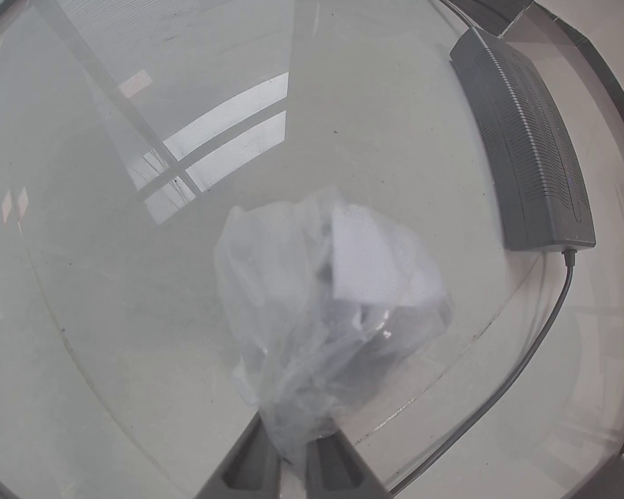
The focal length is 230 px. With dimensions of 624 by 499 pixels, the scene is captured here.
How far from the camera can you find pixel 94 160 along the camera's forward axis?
0.392 feet

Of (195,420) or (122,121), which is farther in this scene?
(122,121)

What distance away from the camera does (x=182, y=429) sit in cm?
10.3

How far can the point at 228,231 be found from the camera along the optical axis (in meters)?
0.124

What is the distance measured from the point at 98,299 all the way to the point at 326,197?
0.516ft

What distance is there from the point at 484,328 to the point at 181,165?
235 mm

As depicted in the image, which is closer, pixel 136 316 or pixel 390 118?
pixel 136 316

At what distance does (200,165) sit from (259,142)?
0.129ft

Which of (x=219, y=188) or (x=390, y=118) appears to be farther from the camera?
(x=390, y=118)

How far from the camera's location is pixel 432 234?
0.480ft

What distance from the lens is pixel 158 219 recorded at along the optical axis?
0.121 metres

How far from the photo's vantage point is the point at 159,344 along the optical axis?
0.110 metres

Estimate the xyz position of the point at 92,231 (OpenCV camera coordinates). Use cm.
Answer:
(-14.2, -1.7, 11.3)

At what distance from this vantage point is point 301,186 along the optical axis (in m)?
0.137

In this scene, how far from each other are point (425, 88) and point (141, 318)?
271 millimetres

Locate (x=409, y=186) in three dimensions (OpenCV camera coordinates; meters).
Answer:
(0.064, -0.042, 0.149)

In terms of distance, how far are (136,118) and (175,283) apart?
12.6 centimetres

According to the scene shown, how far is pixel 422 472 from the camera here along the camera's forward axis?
118mm

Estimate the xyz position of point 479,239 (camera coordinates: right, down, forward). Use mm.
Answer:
(124, -11, 153)

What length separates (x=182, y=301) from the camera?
0.116m

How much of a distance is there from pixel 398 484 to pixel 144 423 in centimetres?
18.9
